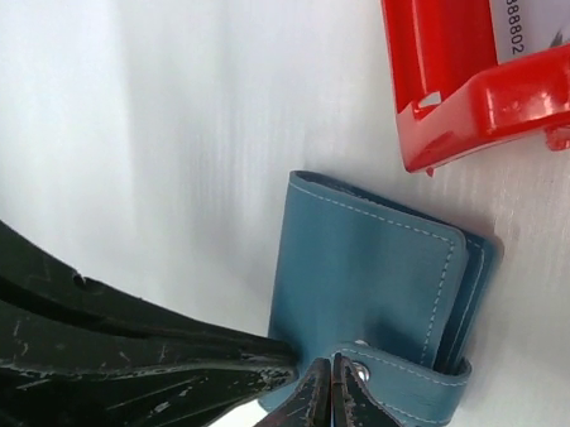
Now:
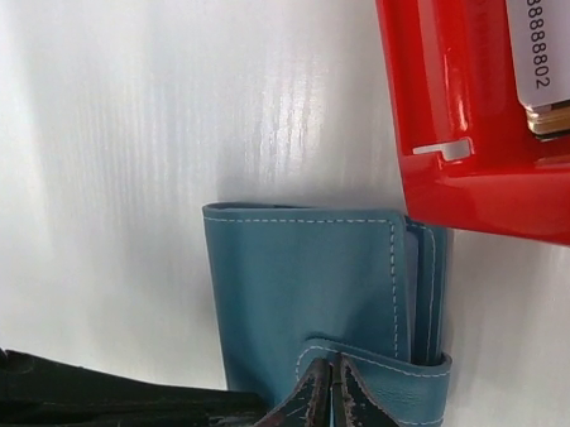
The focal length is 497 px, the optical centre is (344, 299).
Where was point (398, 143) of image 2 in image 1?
[395, 104]
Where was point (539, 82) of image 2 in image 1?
[514, 49]
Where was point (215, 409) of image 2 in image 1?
[248, 348]
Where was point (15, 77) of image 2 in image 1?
[117, 79]
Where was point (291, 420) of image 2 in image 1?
on the gripper
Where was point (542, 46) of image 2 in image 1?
[517, 17]
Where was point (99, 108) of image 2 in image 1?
[177, 100]
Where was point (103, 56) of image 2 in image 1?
[183, 57]
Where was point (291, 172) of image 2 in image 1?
[325, 147]
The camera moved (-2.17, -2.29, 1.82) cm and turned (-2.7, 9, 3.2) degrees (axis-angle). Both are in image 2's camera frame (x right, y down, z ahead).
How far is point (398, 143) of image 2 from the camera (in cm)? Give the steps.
Same point in image 1: (395, 104)
Lens distortion: small
Without the rotation = (395, 104) rotated by (2.7, -9, -3.2) degrees = (305, 76)
Disparity in x = 305 - 398 = -93 px
Pixels from centre = 305 - 344 = -39 px
Depth = (focal length · move right - pixels from centre · move ahead) / disparity = (497 · (-2.17) - (-39) · 1.82) / (-93) = (-1078.49 - (-70.98)) / (-93) = -1007.51 / (-93) = 10.8 cm
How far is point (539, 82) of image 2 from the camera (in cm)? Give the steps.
Same point in image 1: (514, 49)
Lens distortion: small
Without the rotation = (514, 49) rotated by (2.7, -9, -3.2) degrees = (419, 22)
Disparity in x = 419 - 539 = -120 px
Pixels from centre = 419 - 344 = 75 px
Depth = (focal length · move right - pixels from centre · move ahead) / disparity = (497 · (-2.17) - 75 · 1.82) / (-120) = (-1078.49 - 136.5) / (-120) = -1214.99 / (-120) = 10.1 cm
